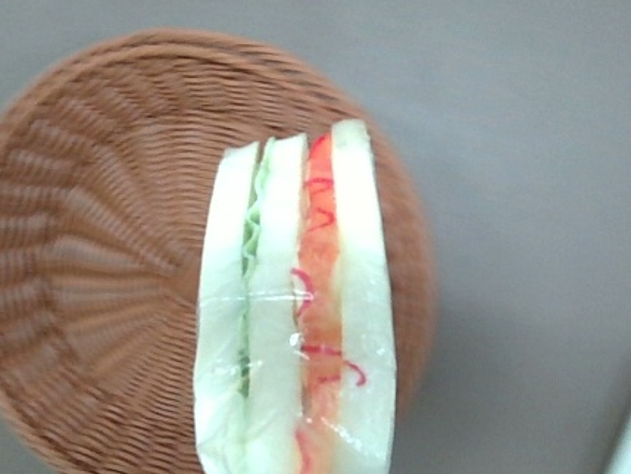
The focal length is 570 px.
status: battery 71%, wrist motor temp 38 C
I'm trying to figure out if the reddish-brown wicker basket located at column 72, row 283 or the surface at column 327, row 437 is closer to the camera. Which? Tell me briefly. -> Going with the surface at column 327, row 437.
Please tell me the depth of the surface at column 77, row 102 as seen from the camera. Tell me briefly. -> The surface at column 77, row 102 sits about 35.3 cm away.
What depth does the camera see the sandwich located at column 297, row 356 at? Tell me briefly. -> 13.0 cm from the camera.
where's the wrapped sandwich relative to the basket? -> The sandwich is over the right part of the basket, partly covering it from this view.
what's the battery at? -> 71%
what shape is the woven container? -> It's round.
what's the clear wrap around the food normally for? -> keeping food fresh and clean
